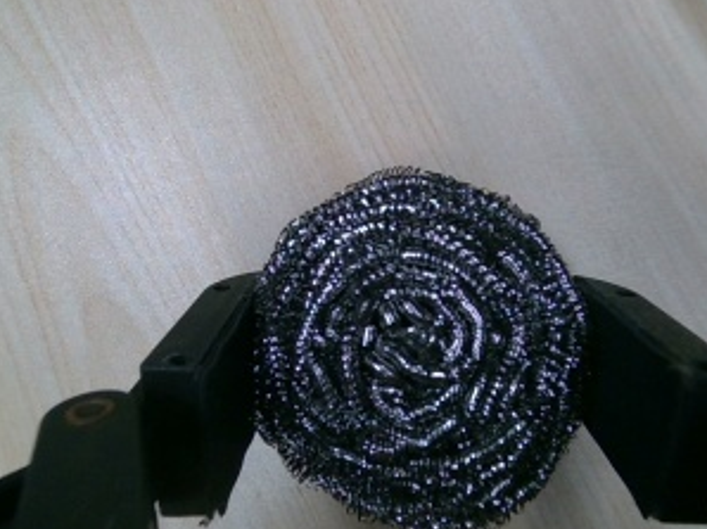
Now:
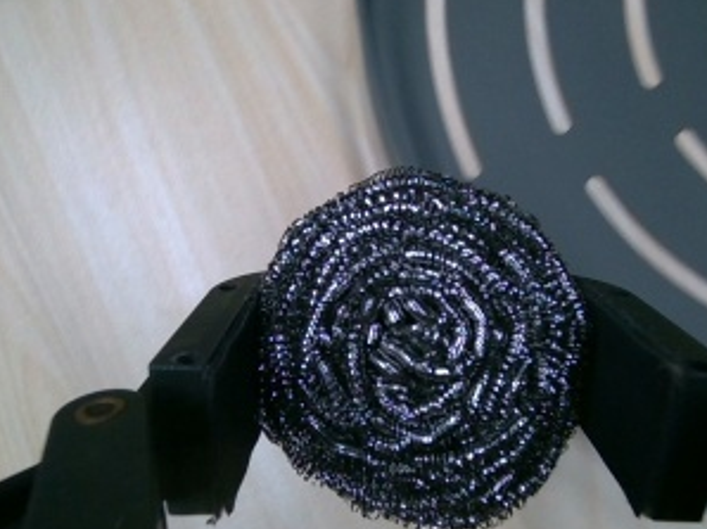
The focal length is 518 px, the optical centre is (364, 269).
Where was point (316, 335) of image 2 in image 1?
moved
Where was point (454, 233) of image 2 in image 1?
moved
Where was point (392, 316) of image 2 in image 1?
moved
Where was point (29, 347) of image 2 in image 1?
[20, 125]
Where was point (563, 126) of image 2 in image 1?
out of view
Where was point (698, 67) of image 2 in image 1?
out of view
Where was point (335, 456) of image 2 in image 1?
on the gripper
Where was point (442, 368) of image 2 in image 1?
moved
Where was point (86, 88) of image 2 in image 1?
out of view
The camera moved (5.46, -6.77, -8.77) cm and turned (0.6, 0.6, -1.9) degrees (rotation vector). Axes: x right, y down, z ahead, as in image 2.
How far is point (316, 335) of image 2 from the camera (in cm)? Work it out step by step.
In image 1: it moved, so can't triangulate
Estimated depth ≈ 6.9 cm
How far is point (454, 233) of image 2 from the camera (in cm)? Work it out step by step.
In image 1: it moved, so can't triangulate
Estimated depth ≈ 6.8 cm
